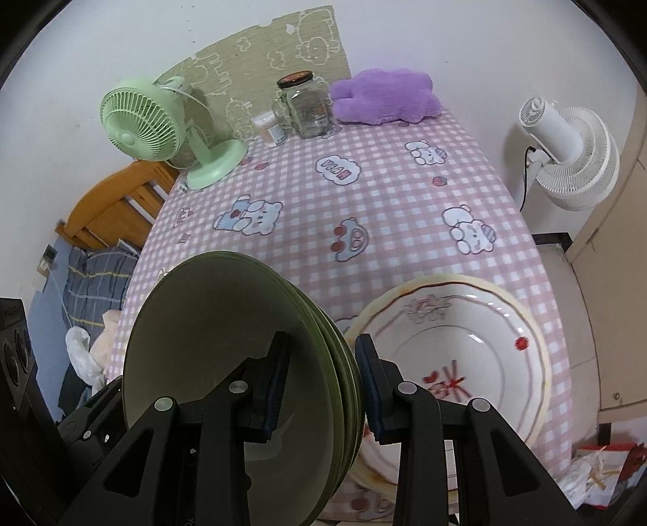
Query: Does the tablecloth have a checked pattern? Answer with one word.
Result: Yes
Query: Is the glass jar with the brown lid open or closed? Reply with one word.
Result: Closed
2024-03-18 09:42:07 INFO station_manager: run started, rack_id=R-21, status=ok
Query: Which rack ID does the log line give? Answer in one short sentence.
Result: The rack ID is R-21.
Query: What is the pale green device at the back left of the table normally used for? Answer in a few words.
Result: Blowing air to cool people
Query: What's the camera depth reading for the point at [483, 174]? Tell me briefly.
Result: Estimated at 12.1 inches.
